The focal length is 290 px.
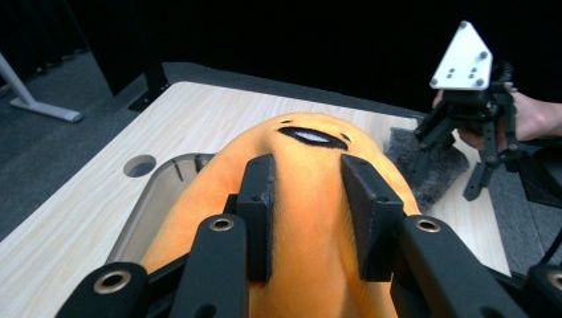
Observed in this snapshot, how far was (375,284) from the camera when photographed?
8.5 centimetres

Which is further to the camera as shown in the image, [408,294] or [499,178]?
[499,178]

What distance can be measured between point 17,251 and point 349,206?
44.0 cm

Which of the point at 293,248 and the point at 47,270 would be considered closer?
the point at 293,248

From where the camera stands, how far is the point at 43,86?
1897 millimetres

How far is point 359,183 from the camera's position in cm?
8.5

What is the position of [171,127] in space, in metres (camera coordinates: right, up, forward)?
(-0.197, 0.057, 0.519)

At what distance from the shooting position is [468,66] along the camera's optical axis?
0.983 ft

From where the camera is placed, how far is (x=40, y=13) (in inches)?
75.83

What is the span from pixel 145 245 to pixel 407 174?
32.9 cm

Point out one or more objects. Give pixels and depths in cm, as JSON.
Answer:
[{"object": "container", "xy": [159, 192], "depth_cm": 26.4}, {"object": "orange plush", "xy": [312, 145], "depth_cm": 11.6}]

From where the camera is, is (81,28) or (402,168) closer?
(402,168)

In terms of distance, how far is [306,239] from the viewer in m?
0.086

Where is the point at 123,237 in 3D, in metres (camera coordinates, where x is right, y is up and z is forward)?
(-0.121, -0.060, 0.220)

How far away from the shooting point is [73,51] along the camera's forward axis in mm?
2219

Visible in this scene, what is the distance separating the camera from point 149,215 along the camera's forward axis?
0.247m

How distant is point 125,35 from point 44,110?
747 millimetres

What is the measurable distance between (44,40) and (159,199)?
8.122 ft
